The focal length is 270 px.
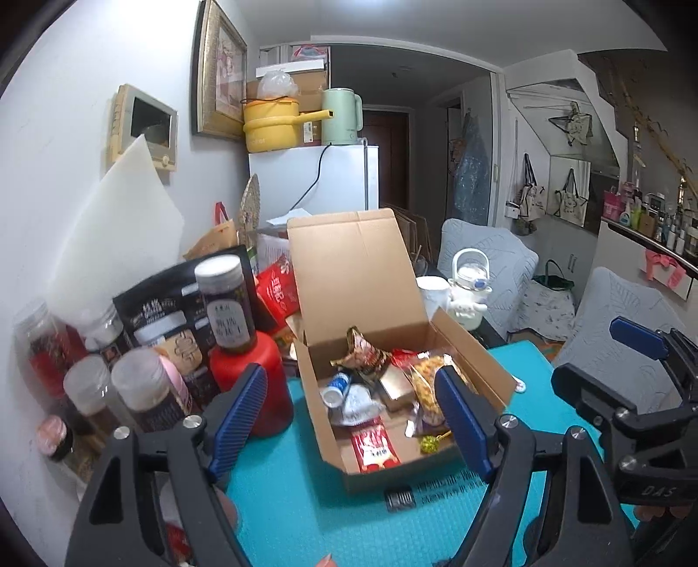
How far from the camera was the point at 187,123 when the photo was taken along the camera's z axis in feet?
1.69

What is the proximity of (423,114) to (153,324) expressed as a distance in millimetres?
3872

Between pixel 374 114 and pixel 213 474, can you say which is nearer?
pixel 213 474

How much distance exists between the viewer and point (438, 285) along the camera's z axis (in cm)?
56.4

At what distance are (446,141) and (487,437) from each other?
3364 millimetres

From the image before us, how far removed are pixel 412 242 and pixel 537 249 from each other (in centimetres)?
157.5

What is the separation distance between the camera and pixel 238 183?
3.286 feet

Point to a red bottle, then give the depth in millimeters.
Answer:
[275,400], 350 millimeters

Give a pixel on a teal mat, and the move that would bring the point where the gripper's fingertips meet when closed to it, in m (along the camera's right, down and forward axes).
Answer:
(306,502), offset (-0.055, 0.241, 0.144)

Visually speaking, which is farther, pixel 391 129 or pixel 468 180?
pixel 391 129

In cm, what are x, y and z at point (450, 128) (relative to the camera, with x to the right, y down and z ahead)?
(119.3, -193.6, 249.9)

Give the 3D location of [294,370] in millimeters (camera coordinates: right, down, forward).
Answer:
(-101, 143, 488)

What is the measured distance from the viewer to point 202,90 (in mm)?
478

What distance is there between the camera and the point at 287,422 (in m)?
0.39

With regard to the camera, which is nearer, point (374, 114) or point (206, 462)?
point (206, 462)

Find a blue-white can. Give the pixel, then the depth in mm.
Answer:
(338, 386), 346 mm

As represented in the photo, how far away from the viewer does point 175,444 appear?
0.06 m

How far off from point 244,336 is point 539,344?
5.451 ft

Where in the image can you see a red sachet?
(375, 445)

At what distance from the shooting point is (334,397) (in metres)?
0.33

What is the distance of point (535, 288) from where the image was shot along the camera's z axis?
1493 mm

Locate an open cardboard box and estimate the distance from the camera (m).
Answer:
(393,473), 0.266 m
